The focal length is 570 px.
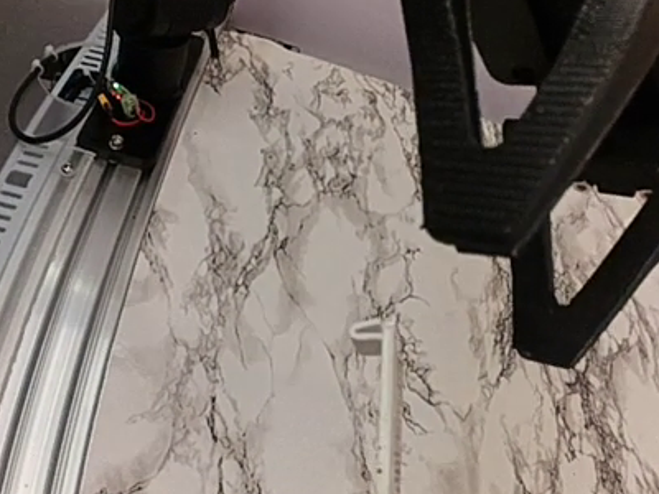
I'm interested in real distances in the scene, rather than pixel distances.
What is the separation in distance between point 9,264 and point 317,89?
363 millimetres

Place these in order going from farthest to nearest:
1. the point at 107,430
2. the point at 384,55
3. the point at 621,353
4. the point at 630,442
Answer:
the point at 384,55 → the point at 621,353 → the point at 630,442 → the point at 107,430

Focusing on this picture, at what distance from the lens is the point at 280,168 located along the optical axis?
0.495 m

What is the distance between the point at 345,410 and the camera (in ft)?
1.233

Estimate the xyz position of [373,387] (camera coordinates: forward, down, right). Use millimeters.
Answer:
(394, 100, 30)

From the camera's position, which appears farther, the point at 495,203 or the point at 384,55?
the point at 384,55

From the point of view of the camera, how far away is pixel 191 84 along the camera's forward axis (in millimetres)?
523

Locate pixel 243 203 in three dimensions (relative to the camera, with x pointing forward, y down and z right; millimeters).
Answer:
(456, -35, -70)

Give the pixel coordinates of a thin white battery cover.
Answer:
[387, 425]

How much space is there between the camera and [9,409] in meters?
0.295

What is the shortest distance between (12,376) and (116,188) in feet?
0.560

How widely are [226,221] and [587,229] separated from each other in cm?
41.6

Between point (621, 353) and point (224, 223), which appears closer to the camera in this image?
point (224, 223)

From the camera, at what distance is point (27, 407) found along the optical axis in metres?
0.300

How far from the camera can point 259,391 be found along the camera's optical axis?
0.363 metres

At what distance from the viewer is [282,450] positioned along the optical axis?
0.343 metres

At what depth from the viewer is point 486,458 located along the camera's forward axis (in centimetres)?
38.8

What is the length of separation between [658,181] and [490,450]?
0.315 m
